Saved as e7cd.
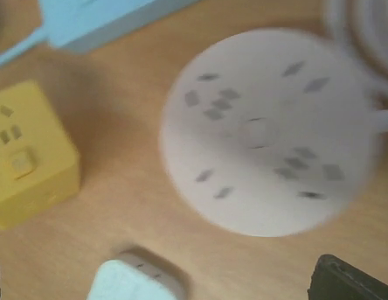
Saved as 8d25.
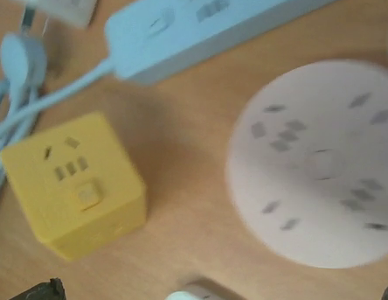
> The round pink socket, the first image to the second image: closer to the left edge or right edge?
Right edge
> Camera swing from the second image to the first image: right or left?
Right
